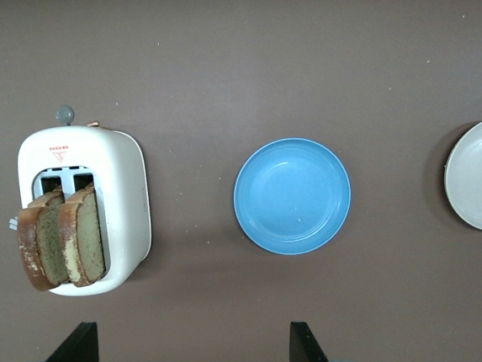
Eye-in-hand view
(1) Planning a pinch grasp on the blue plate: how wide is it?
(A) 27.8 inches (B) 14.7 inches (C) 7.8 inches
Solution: (C)
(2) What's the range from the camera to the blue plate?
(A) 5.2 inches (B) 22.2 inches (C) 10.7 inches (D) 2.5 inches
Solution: (B)
